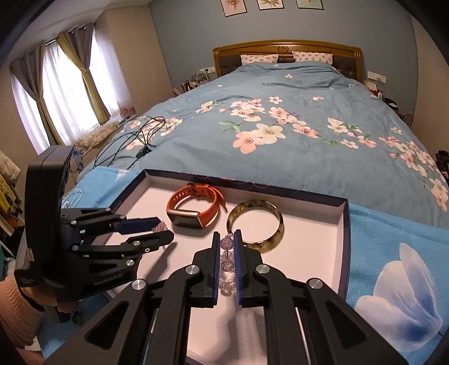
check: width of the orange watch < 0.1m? Yes.
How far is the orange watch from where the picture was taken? 0.192m.
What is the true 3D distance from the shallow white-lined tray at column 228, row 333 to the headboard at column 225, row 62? 2.394m.
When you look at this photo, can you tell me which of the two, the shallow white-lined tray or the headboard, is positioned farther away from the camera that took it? The headboard.
